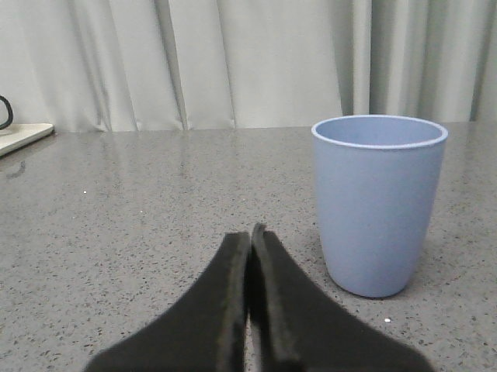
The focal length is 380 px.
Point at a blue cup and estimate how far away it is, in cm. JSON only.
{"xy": [378, 162], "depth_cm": 20.1}
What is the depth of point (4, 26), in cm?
66.3
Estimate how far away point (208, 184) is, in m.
0.44
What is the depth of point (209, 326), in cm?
6.7
